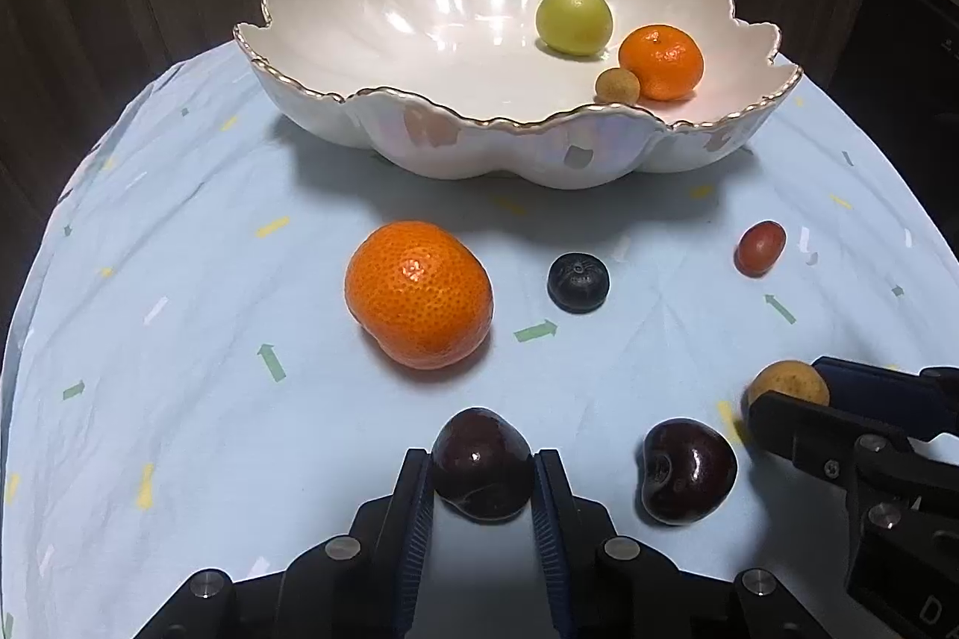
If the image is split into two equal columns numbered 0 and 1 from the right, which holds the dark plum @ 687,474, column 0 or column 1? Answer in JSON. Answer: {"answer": "column 0"}
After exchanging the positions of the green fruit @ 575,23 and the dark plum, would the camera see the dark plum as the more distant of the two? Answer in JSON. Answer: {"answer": "yes"}
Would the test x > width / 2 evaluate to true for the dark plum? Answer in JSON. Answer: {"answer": "yes"}
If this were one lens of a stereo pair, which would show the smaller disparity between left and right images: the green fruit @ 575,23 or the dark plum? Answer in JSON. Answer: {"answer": "the green fruit"}
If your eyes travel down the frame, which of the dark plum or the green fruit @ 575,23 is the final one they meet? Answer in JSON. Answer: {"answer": "the dark plum"}
